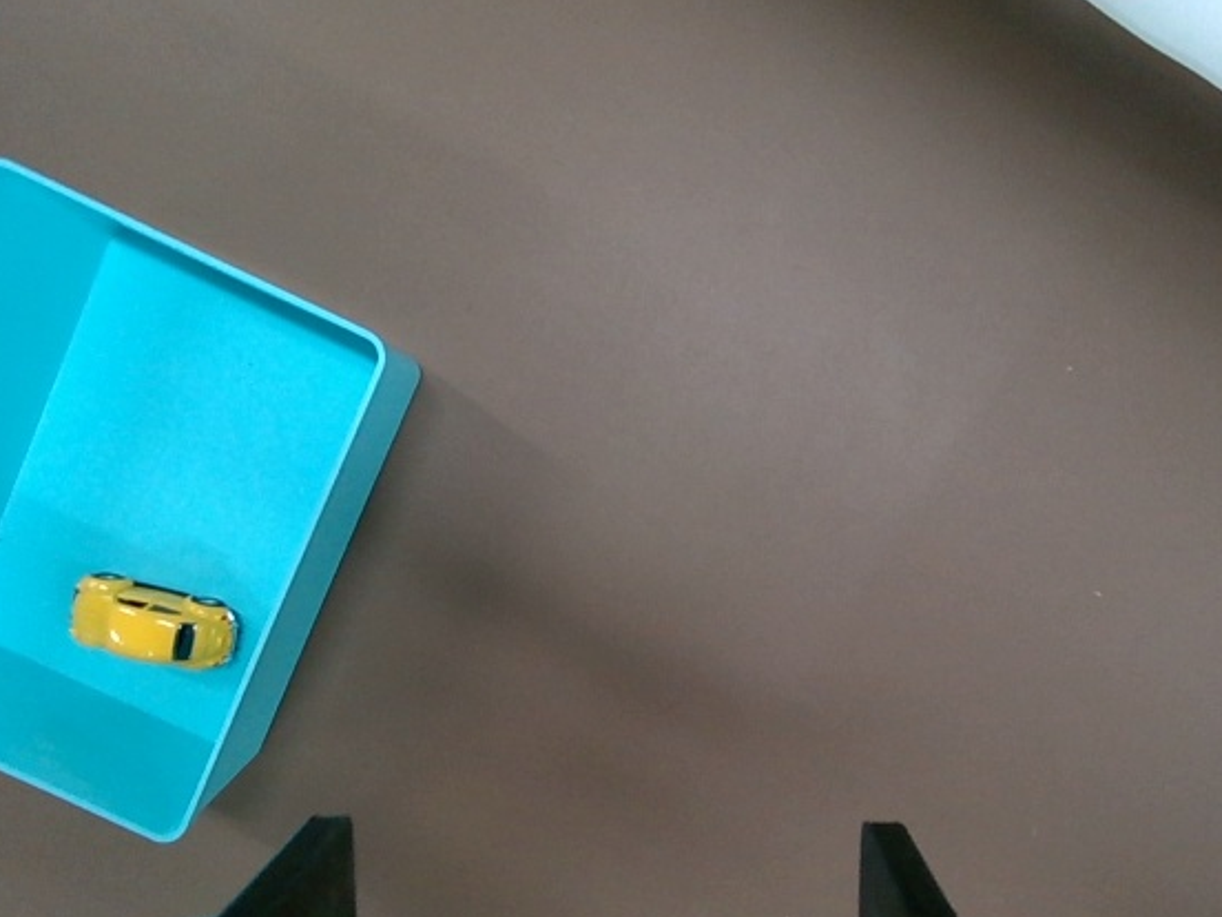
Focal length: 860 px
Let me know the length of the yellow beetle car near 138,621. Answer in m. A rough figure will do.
0.10m.
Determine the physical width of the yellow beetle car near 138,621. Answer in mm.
It measures about 49mm.
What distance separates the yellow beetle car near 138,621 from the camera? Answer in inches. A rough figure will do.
It's about 21in away.
